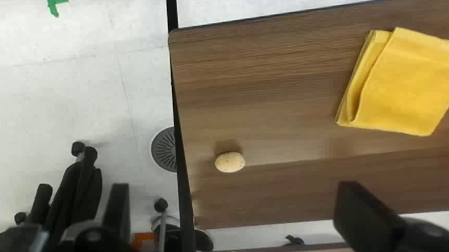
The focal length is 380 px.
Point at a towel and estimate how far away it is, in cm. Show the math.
Location: (409, 84)
Endpoints: (401, 133), (416, 31)
Apparent span = sqrt((416 - 401)^2 + (133 - 31)^2) = 103 px
Physical span ≈ 18.5 cm
Distance from the camera = focal length * physical span / apparent span = 380 * 18.5 / 103 = 68.3 cm
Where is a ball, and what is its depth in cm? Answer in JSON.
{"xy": [230, 162], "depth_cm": 75.4}
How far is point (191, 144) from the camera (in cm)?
75.3
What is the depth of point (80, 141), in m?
1.616
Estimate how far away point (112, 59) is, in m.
1.402
